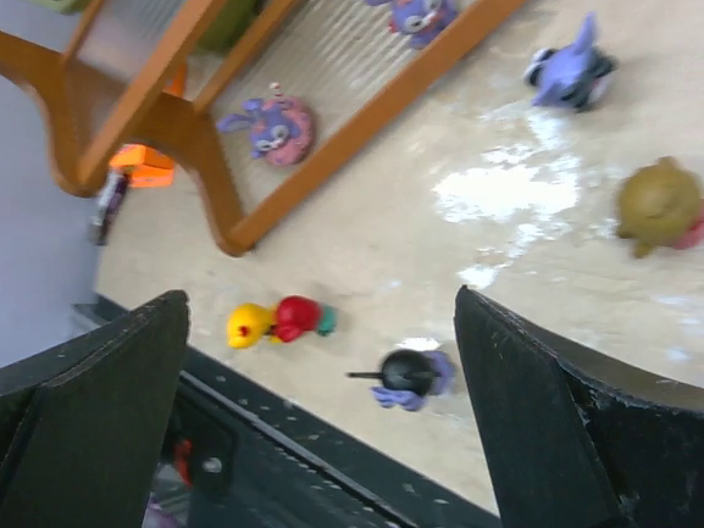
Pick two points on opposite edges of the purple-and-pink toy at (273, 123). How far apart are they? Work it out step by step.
Actual size ≈ 6.1 cm
Opposite edges: (251, 152), (294, 97)
Size in the image = √((294 - 251)² + (152 - 97)²) = 70 px
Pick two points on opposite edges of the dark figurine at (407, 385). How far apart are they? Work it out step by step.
Actual size ≈ 3.7 cm
Opposite edges: (391, 353), (419, 408)
Size in the image = √((419 - 391)² + (408 - 353)²) = 62 px
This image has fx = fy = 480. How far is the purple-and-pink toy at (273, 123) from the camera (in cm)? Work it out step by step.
Depth = focal length × actual size / size in the image = 480 × 6.1 / 70 = 41.8 cm
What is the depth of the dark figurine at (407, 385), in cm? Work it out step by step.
Depth = focal length × actual size / size in the image = 480 × 3.7 / 62 = 28.6 cm
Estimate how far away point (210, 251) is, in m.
0.50
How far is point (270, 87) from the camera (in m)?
0.46
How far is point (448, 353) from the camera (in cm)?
32.1
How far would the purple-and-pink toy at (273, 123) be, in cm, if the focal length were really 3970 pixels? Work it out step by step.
Depth = focal length × actual size / size in the image = 3970 × 6.1 / 70 = 346.0 cm
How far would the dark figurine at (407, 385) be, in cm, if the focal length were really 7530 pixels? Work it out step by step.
Depth = focal length × actual size / size in the image = 7530 × 3.7 / 62 = 449.4 cm
